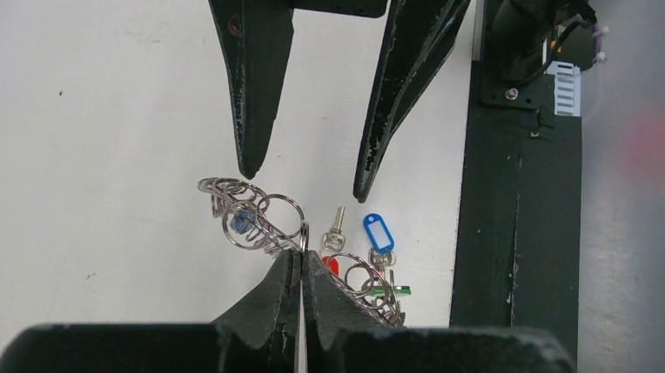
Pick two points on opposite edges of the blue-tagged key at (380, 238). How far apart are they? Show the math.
Real size ≈ 4.6 cm
Edge pixels: (369, 215), (388, 252)
Size in the image = √((388 − 369)² + (252 − 215)²) = 42 px
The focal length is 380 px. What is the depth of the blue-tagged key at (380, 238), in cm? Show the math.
Depth = focal length × real size / size in the image = 380 × 4.6 / 42 = 41.6 cm
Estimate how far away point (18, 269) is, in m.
0.442
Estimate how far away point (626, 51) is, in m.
0.449
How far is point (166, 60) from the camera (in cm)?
49.4
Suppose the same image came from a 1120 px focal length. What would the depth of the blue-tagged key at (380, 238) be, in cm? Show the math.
Depth = focal length × real size / size in the image = 1120 × 4.6 / 42 = 122.7 cm
